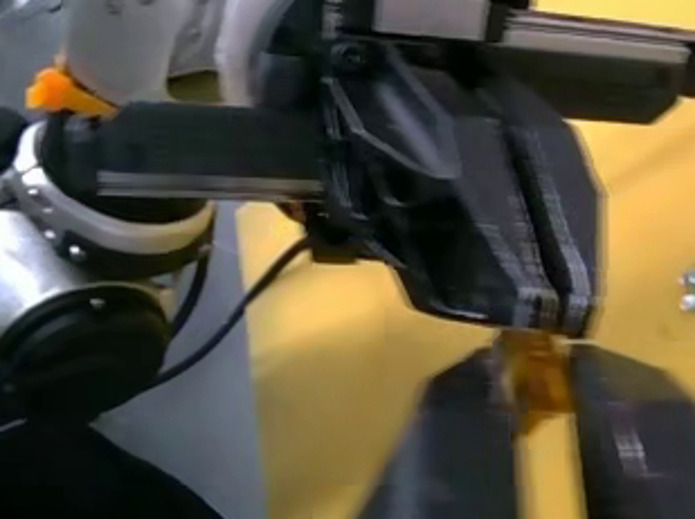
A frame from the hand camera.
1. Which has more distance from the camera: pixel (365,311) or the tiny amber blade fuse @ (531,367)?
pixel (365,311)
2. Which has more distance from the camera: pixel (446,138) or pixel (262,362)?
pixel (262,362)
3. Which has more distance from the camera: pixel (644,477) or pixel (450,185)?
pixel (450,185)
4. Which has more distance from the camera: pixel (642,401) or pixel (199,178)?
pixel (199,178)
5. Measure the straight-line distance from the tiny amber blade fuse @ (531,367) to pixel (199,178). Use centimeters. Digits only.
9.3
